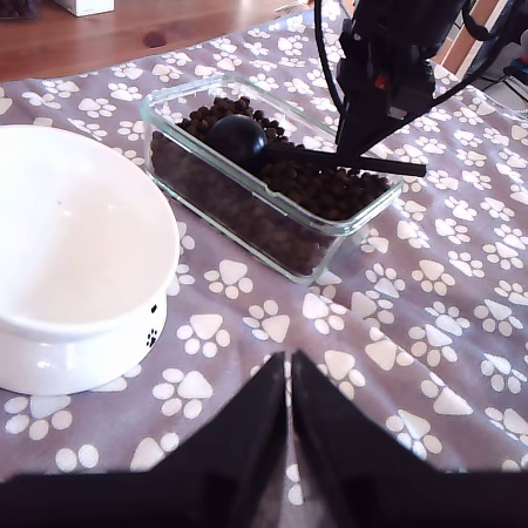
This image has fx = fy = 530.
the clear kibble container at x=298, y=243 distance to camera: 35.3 centimetres
